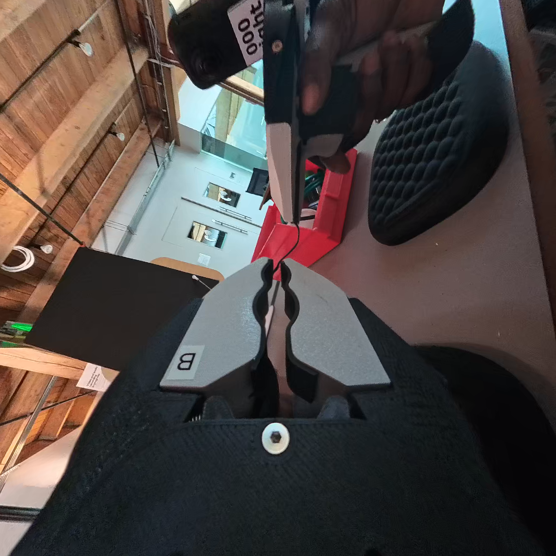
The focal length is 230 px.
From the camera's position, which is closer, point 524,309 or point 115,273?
point 524,309

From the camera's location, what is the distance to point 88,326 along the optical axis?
24.11 inches

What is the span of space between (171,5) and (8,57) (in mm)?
2627

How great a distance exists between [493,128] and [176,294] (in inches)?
25.91

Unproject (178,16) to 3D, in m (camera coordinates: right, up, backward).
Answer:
(-0.068, 0.180, -0.160)

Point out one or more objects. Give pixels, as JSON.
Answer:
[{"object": "thin black strand", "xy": [297, 240]}]

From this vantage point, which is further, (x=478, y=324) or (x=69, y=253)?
(x=69, y=253)

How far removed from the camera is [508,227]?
0.439ft

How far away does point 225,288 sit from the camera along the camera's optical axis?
101mm

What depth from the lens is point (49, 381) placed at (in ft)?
11.643

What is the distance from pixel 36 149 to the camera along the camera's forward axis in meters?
2.805

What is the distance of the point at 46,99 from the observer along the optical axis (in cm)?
271.3

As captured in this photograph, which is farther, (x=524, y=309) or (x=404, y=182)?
(x=404, y=182)

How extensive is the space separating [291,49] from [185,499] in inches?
7.16

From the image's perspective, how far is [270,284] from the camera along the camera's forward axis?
0.392 feet

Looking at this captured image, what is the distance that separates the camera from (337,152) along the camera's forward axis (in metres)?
0.169

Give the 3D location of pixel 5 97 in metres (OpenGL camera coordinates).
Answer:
(-2.706, 1.793, -2.320)

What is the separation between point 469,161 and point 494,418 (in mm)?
152
